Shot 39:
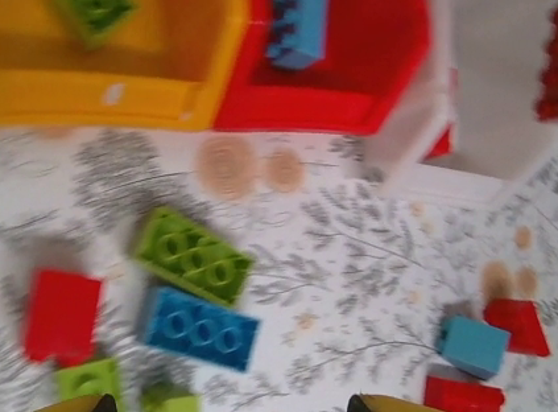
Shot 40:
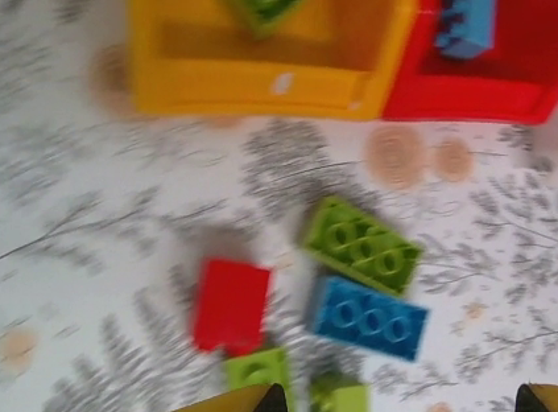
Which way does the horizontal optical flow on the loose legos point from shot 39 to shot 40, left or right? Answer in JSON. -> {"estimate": "right"}
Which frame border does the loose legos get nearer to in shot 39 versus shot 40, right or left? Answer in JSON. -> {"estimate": "left"}
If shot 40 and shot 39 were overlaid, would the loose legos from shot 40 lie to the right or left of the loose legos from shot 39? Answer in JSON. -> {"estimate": "right"}
